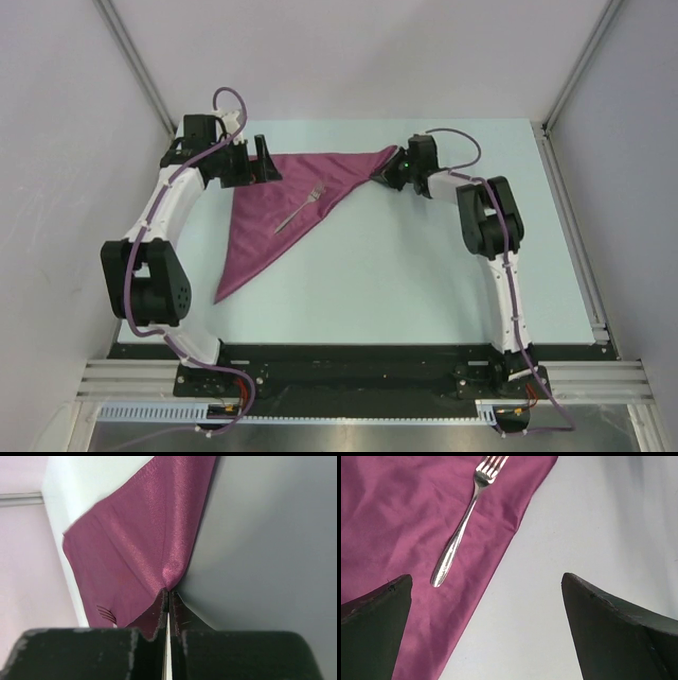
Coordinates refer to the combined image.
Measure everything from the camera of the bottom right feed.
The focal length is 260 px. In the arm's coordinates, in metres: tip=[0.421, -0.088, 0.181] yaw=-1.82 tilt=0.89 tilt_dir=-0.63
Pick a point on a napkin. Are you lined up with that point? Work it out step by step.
Napkin: pixel (375, 488)
Going straight down, the gripper lands at: (427, 553)
Gap right in the image ≈ -0.053 m
Gap up in the image ≈ 0.070 m
Image right, in the arm's axes = (cos(yaw), sin(yaw)) = (cos(-1.82), sin(-1.82)) = (-0.247, -0.969)
Image up, in the arm's axes = (-sin(yaw), cos(yaw)) = (0.969, -0.247)
Move = gap right × image right + gap up × image up = -0.053 × (-0.247, -0.969) + 0.070 × (0.969, -0.247) = (0.081, 0.034) m
Goal = tip + move = (0.421, -0.088) + (0.081, 0.034) = (0.502, -0.054) m
Distance to move = √(0.081² + 0.034²) = 0.088 m
Lined up (within 0.02 m)? 0.088 ≥ 0.02, so no
